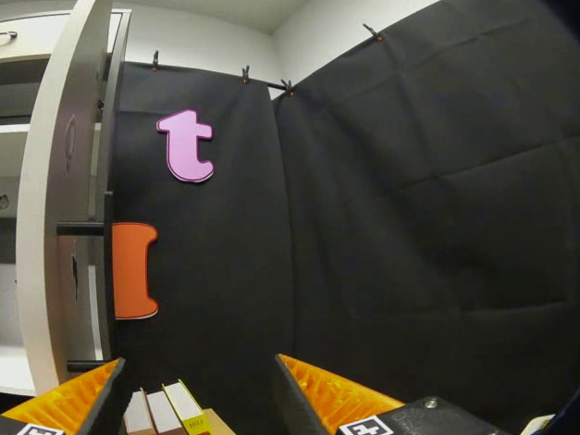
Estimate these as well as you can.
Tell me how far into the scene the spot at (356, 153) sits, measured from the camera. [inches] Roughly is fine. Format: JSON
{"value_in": 37}
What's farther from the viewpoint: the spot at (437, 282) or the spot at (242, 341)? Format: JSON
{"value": "spot at (242, 341)"}
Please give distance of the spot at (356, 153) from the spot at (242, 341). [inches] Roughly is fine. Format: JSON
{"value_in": 31}
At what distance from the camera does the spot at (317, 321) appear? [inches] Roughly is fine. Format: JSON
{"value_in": 38}
